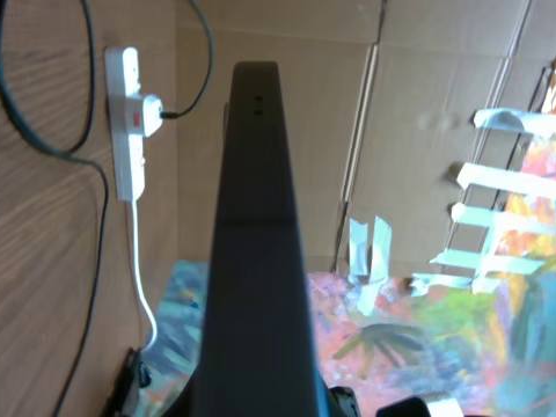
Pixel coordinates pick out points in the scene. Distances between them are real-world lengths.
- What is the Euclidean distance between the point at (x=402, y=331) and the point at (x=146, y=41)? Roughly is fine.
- 111 cm
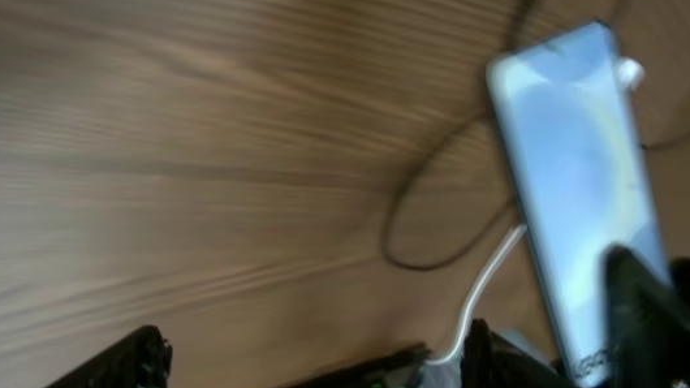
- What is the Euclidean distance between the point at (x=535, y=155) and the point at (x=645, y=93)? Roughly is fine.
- 61 cm
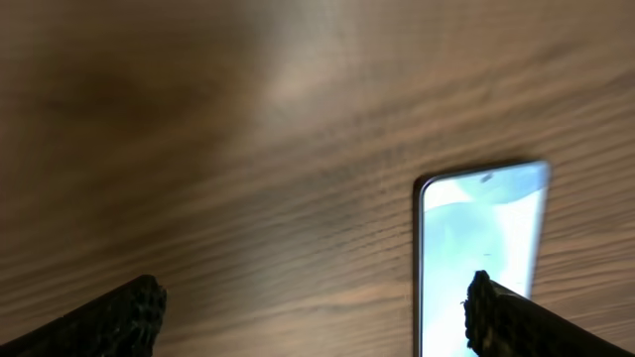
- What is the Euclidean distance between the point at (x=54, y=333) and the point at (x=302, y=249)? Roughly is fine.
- 12 cm
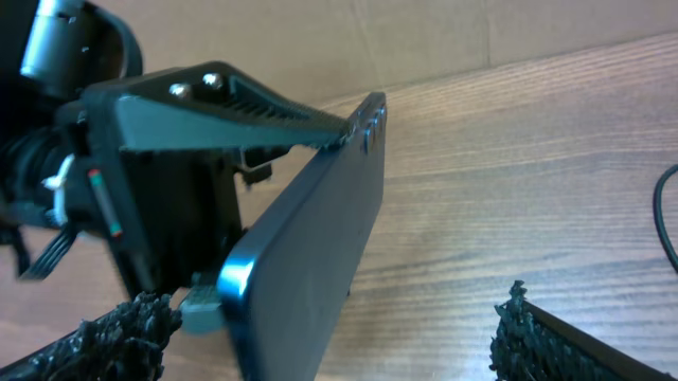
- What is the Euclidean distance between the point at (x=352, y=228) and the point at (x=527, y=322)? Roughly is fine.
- 9 cm
